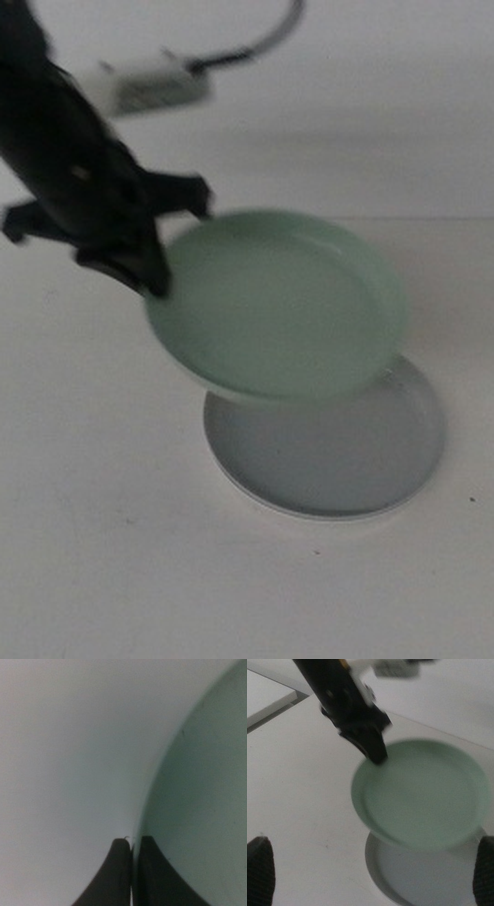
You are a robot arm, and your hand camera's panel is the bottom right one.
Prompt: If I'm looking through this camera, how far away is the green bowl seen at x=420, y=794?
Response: 0.446 m

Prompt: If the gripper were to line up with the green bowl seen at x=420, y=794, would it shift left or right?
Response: right

